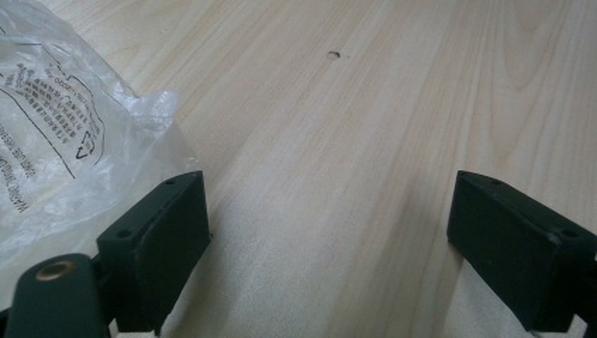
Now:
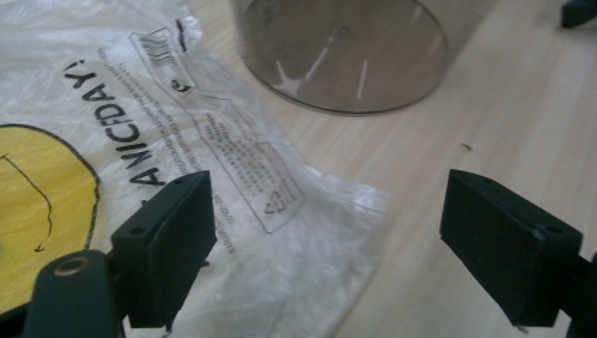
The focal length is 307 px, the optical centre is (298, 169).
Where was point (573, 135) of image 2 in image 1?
[455, 26]
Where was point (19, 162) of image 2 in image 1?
out of view
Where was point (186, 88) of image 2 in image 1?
out of view
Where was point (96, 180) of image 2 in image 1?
out of view
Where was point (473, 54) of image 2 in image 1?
out of view
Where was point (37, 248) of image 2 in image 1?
out of view
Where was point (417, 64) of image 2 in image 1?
out of view
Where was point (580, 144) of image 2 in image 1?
[463, 33]
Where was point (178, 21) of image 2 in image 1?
out of view
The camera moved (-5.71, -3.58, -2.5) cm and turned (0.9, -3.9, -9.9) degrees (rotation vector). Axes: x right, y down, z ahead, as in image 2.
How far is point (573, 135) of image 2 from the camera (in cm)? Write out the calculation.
In image 1: (455, 26)
Lens distortion: small
With the camera's turn undone = (455, 26) rotated by (-0.9, 3.9, 9.9) degrees = (504, 58)
Parallax in y = 58 - 135 = -77 px
Pixels from centre = 58 - 169 = -111 px
Depth = (focal length * move down - pixels from centre * move ahead) / parallax = (307 * (-3.58) - (-111) * (-2.5)) / (-77) = (-1099.06 - 277.5) / (-77) = -1376.56 / (-77) = 17.9 cm
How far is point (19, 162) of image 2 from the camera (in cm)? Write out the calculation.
In image 1: out of view, so can't triangulate
Depth ≈ 14.8 cm
